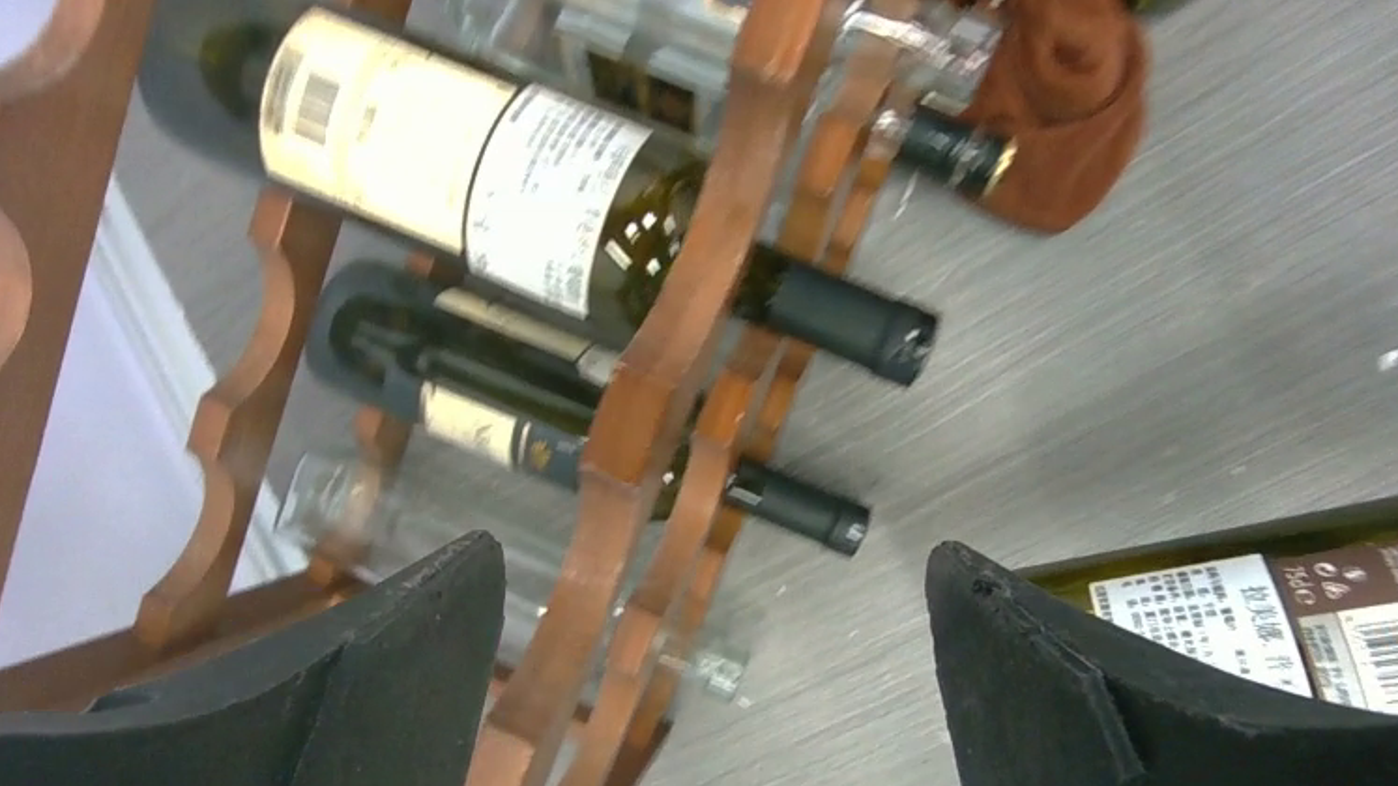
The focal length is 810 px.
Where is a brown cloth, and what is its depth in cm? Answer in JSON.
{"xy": [1060, 100], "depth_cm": 36.9}
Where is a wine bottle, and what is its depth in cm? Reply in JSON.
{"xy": [470, 160], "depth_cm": 26.3}
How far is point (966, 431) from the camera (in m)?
0.42
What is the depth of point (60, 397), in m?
0.53
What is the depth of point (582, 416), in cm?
39.2
